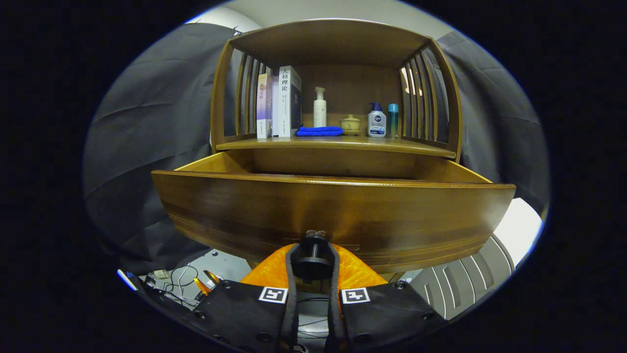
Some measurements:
the drawer at (333, 215) depth value = 139 mm.
the folded blue cloth at (319, 131) camera depth = 444 mm.
further back: the slim teal bottle at (393, 119) or the cabinet at (220, 98) = The slim teal bottle.
